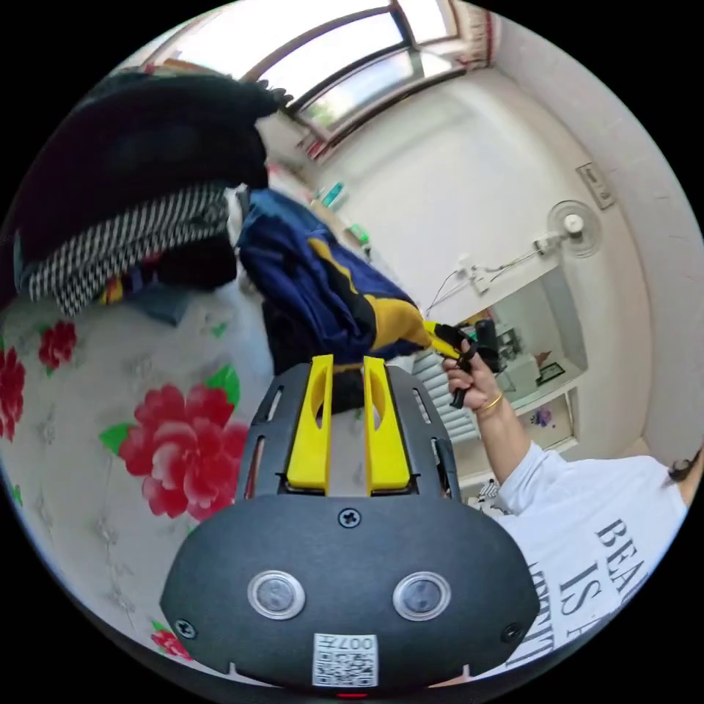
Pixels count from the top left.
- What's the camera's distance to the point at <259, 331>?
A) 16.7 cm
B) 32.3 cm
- B
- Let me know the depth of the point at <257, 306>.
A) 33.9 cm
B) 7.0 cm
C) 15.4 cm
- A
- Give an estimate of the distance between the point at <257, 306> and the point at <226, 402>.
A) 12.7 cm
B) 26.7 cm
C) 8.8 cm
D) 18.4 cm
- D
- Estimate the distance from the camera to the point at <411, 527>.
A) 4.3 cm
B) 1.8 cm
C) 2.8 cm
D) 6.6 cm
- A
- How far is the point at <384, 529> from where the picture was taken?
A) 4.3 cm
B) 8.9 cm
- A
